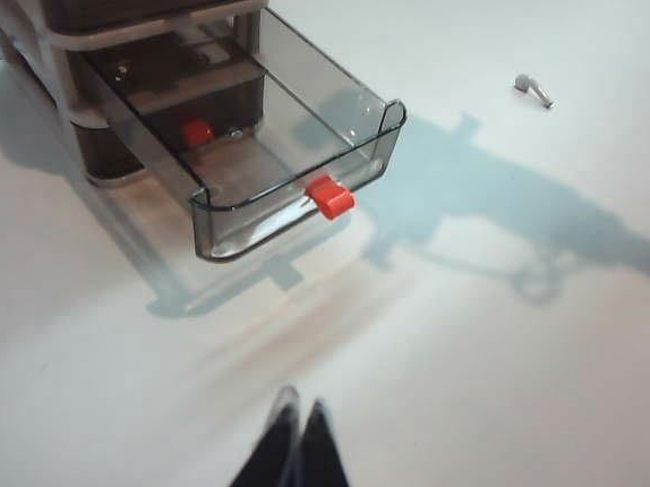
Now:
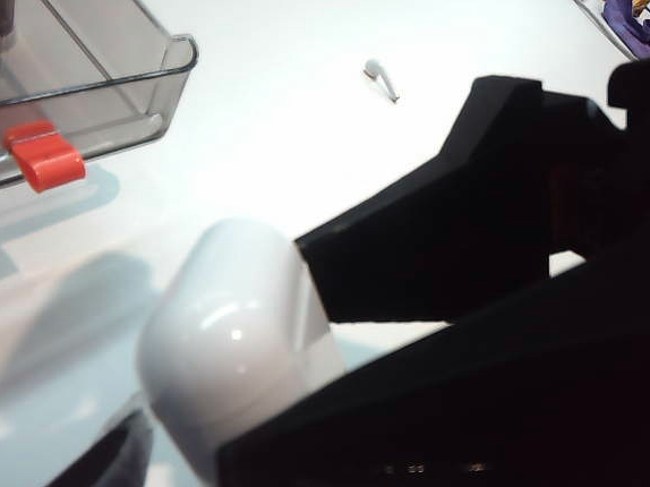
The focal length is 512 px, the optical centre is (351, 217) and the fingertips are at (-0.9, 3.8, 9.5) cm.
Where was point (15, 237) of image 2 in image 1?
[296, 256]
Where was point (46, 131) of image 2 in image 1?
[328, 180]
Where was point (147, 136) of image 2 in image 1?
[375, 174]
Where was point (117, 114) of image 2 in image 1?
[355, 163]
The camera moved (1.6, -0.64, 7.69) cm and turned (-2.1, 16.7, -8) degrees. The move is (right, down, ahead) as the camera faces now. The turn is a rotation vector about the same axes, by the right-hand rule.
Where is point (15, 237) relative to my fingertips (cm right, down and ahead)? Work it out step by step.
Match in image 1: (296, 256)
Lens distortion: small
With the camera's turn undone = (296, 256) rotated by (2.1, -16.7, 8) degrees = (132, 220)
Shift in x = 132 − 15 = 117 px
Pixels from centre = 132 − 351 = -219 px
Depth = (focal length × move right − pixels from centre × move ahead) / shift = (512 × 1.6 − (-219) × 7.69) / 117 = (819.2 − (-1684.11)) / 117 = 2503.31 / 117 = 21.4 cm
Right of the camera = (x − centre x) × depth / focal length = (15 − 351) × 21.4 / 512 = -14.0 cm
Down from the camera = (y − centre y) × depth / focal length = (237 − 217) × 21.4 / 512 = 0.8 cm
Offset = (right, down, depth) − fingertips = (-14.0, 0.8, 21.4) − (-0.9, 3.8, 9.5) = (-13.1, -3.0, 11.9) cm
Would closing now pinch that exact spot? no
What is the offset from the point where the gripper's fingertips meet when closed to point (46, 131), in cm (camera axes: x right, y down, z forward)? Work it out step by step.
Match in image 1: (328, 180)
Lens distortion: small
With the camera's turn undone = (328, 180) rotated by (2.1, -16.7, 8) degrees = (179, 144)
Shift in x = 179 − 46 = 133 px
Pixels from centre = 179 − 351 = -172 px
Depth = (focal length × move right − pixels from centre × move ahead) / shift = (512 × 1.6 − (-172) × 7.69) / 133 = (819.2 − (-1322.68)) / 133 = 2141.88 / 133 = 16.1 cm
Right of the camera = (x − centre x) × depth / focal length = (46 − 351) × 16.1 / 512 = -9.6 cm
Down from the camera = (y − centre y) × depth / focal length = (131 − 217) × 16.1 / 512 = -2.7 cm
Offset = (right, down, depth) − fingertips = (-9.6, -2.7, 16.1) − (-0.9, 3.8, 9.5) = (-8.7, -6.5, 6.6) cm
Would closing now pinch that exact spot? no
